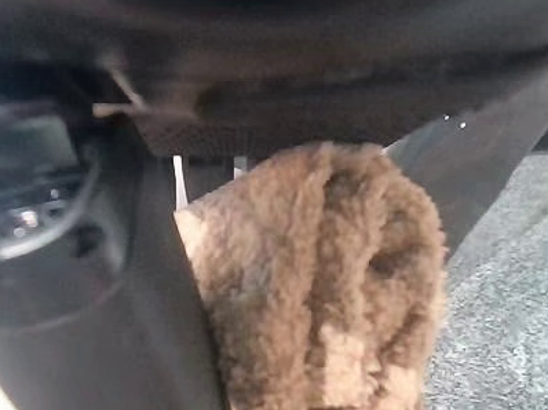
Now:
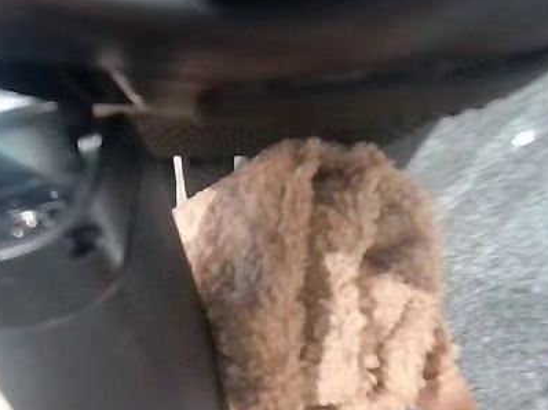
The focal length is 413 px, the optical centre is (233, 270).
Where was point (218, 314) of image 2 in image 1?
moved
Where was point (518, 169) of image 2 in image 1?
[494, 311]
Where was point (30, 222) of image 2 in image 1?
on the gripper
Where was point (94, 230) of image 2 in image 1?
on the gripper
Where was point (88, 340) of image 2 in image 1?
on the gripper
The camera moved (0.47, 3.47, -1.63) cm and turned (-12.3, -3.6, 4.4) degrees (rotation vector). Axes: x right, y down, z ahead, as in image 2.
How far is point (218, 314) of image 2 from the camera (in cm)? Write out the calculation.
Same point in image 1: it moved, so can't triangulate
Estimated depth ~ 8.5 cm
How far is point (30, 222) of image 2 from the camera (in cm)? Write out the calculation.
Same point in image 1: it moves with the camera, so can't triangulate
Estimated depth ~ 5.6 cm
